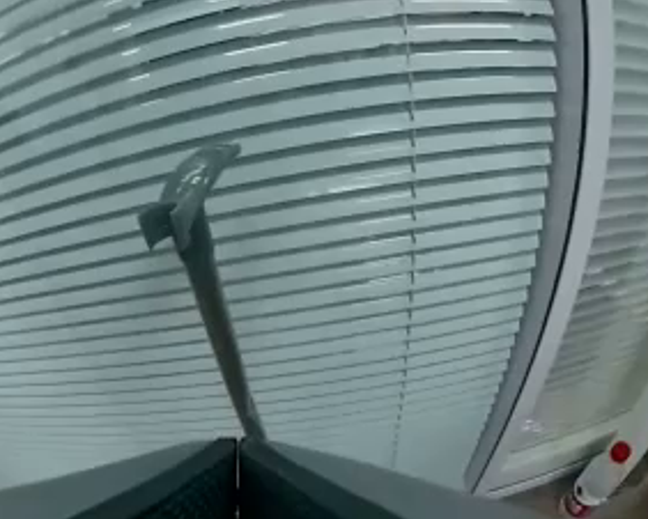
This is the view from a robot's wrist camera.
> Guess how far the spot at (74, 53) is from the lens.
About 205 millimetres from the camera.
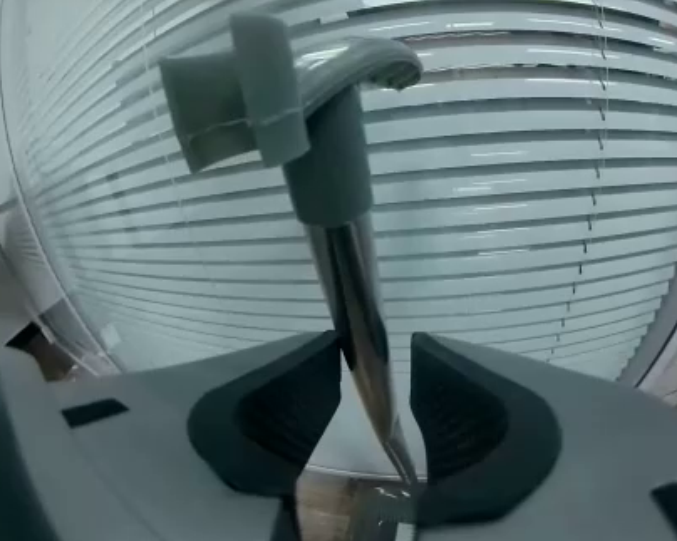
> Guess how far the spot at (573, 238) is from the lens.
About 147 millimetres from the camera.
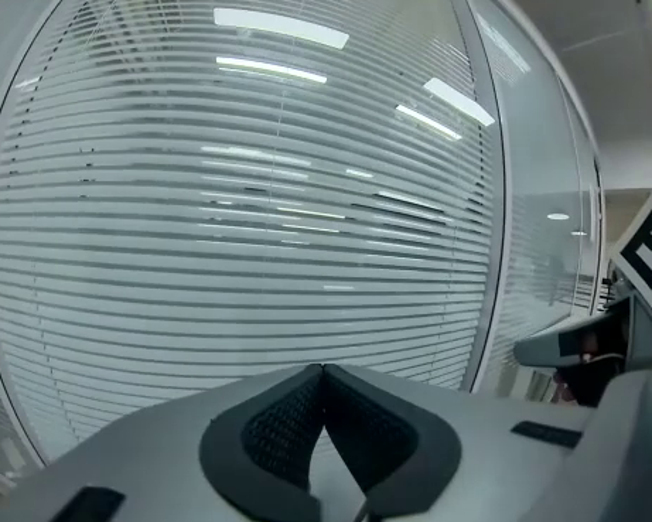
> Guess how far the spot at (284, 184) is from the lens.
About 265 millimetres from the camera.
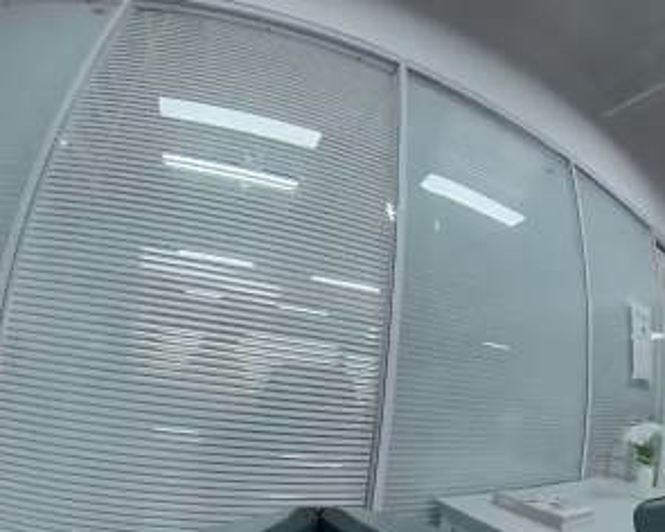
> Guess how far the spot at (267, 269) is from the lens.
About 828 millimetres from the camera.
